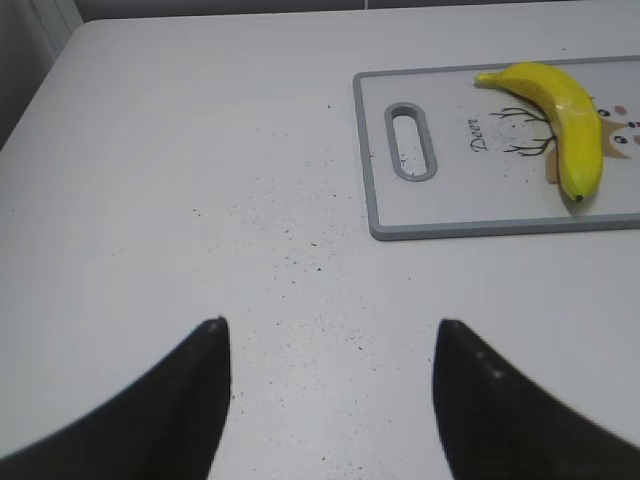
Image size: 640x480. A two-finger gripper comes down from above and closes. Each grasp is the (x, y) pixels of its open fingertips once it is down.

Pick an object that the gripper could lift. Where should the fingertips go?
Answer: [[528, 127], [599, 111]]

